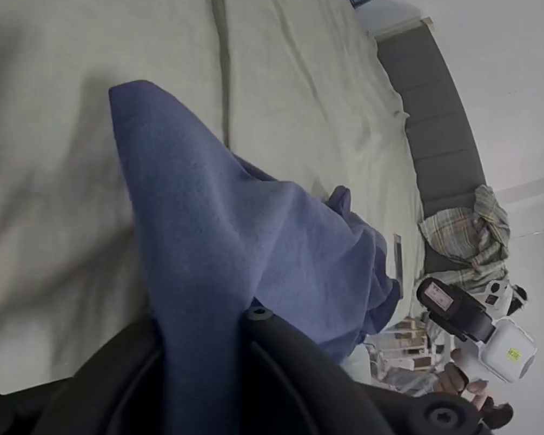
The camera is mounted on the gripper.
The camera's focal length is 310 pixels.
Let me know the depth of the spot at pixel (82,405). Measure in inches. -> 1.8 inches
How far off is the spot at pixel (305,19) from whoever took this picture, in inches? -> 15.4 inches
What's the range from the camera to the spot at pixel (70,19), in inches? -> 3.7 inches
distance the spot at pixel (82,405) and the spot at pixel (355,158)
Measure in inches. -> 19.7 inches
What's the distance to the spot at pixel (47,183) from the camera position, in inches? -> 3.6 inches
Distance from the spot at pixel (47,183) to the spot at pixel (70,19), in inches? -> 3.0 inches
